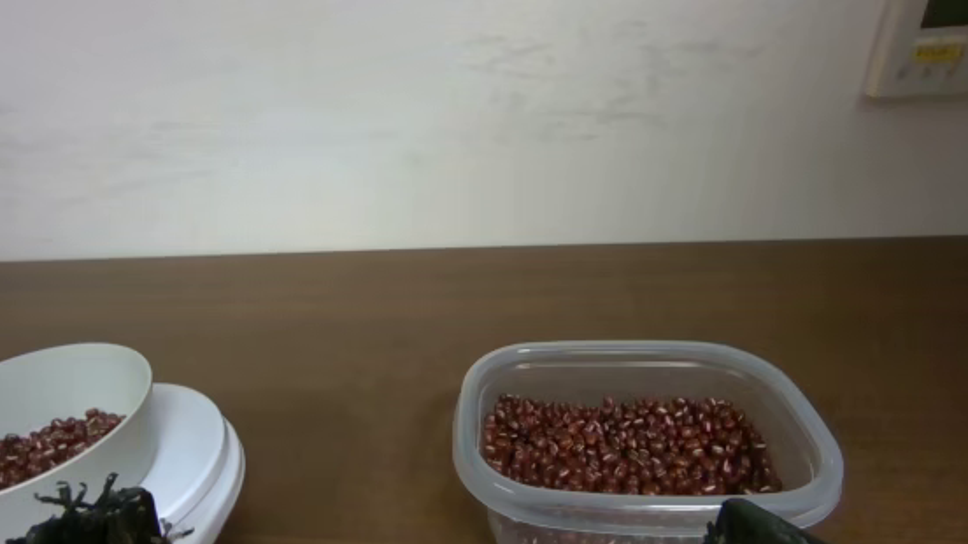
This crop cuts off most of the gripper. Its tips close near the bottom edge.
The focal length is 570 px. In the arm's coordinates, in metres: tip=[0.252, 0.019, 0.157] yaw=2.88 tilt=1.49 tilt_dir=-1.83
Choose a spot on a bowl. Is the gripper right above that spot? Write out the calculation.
Bowl: pixel (62, 379)
Going straight down, the gripper lands: below the image
Gap right in the image ≈ -0.227 m
Gap up in the image ≈ 0.200 m
Image right, in the arm's axes = (cos(yaw), sin(yaw)) = (cos(2.88), sin(2.88)) = (-0.966, 0.259)
Image up, in the arm's axes = (-sin(yaw), cos(yaw)) = (-0.259, -0.966)
Move = gap right · image right + gap up · image up = -0.227 · (-0.966, 0.259) + 0.200 · (-0.259, -0.966) = (0.167, -0.252) m
Goal = tip + move = (0.252, 0.019) + (0.167, -0.252) = (0.419, -0.233) m
Length of the move = √(0.167² + (-0.252)²) = 0.302 m
Lined up (within 0.02 m)? 0.302 ≥ 0.02, so no
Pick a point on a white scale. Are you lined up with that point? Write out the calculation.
White scale: pixel (193, 479)
Going straight down, the gripper lands: below the image
Gap right in the image ≈ -0.139 m
Gap up in the image ≈ 0.149 m
Image right, in the arm's axes = (cos(yaw), sin(yaw)) = (cos(2.88), sin(2.88)) = (-0.966, 0.259)
Image up, in the arm's axes = (-sin(yaw), cos(yaw)) = (-0.259, -0.966)
Move = gap right · image right + gap up · image up = -0.139 · (-0.966, 0.259) + 0.149 · (-0.259, -0.966) = (0.096, -0.180) m
Goal = tip + move = (0.252, 0.019) + (0.096, -0.180) = (0.348, -0.161) m
Length of the move = √(0.096² + (-0.180)²) = 0.204 m
Lined up (within 0.02 m)? 0.204 ≥ 0.02, so no
